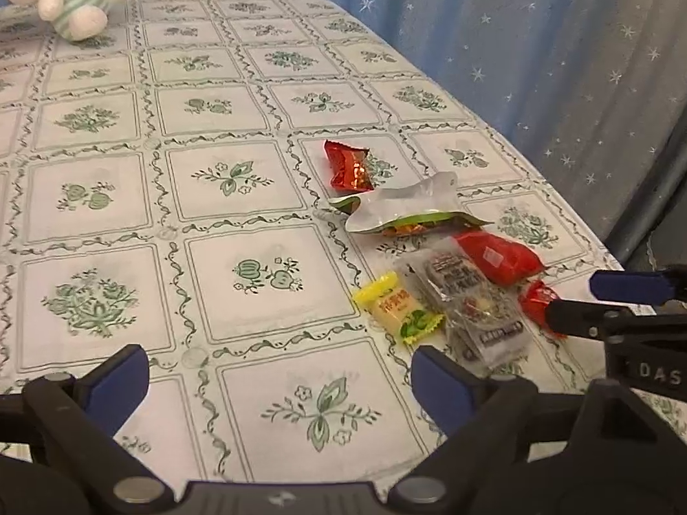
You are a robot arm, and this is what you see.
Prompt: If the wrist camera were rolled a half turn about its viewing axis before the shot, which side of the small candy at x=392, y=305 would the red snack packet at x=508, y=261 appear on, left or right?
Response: Left

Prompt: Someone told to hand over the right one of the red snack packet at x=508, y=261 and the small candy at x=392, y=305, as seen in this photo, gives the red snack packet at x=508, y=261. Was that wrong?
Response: No

